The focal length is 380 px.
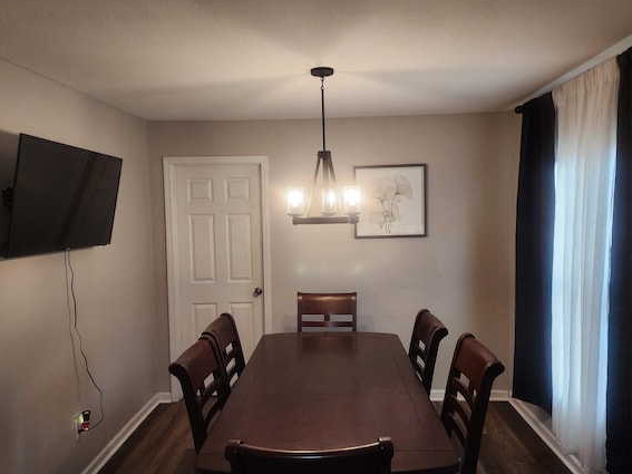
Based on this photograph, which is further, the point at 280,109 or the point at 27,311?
the point at 280,109

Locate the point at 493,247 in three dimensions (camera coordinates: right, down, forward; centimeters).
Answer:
(145, 8, 307)

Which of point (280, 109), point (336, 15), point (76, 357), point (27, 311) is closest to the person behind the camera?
point (336, 15)

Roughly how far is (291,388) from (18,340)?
1.35m

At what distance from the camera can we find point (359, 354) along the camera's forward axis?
85.0 inches

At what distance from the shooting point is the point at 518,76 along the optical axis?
2214 mm

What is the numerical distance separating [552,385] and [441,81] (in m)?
2.06

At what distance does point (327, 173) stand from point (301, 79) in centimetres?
61

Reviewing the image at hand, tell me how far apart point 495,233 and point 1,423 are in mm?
3311

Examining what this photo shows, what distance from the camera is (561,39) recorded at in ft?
5.68

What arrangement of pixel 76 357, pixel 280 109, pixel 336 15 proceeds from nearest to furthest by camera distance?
pixel 336 15
pixel 76 357
pixel 280 109

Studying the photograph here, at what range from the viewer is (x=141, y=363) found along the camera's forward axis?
2983mm

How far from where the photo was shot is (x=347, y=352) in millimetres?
2186

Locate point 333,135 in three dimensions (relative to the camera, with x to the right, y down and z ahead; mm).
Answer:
(147, -832, 3102)

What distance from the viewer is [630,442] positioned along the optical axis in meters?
1.68

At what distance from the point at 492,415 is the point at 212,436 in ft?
7.90

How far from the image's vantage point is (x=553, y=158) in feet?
7.83

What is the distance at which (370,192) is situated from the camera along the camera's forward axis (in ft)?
10.1

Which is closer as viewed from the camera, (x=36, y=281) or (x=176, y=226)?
(x=36, y=281)

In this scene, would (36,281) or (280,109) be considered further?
(280,109)

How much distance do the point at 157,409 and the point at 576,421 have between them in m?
3.00

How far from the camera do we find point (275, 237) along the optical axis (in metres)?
3.15

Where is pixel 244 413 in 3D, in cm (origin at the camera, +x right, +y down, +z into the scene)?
(-29, 71, 152)
